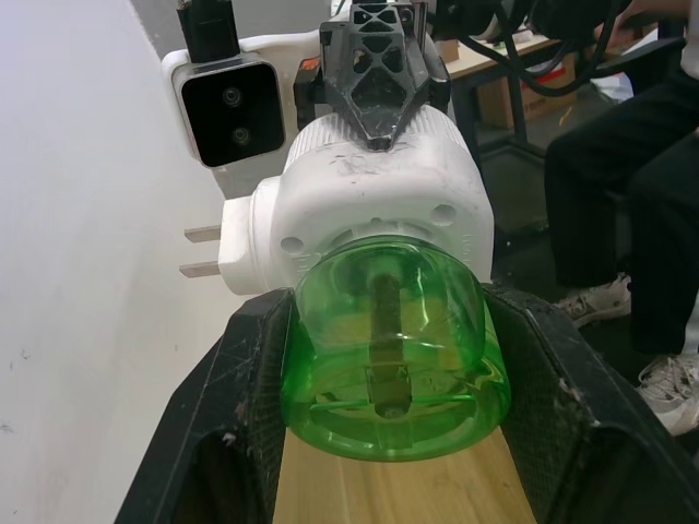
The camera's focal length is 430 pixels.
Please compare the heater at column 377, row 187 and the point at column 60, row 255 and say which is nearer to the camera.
The heater at column 377, row 187 is closest.
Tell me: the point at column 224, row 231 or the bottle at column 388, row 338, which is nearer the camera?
The nearer one is the bottle at column 388, row 338.
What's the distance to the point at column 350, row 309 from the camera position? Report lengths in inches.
I'd estimate 3.2 inches.
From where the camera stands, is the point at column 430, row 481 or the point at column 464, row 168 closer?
The point at column 464, row 168.
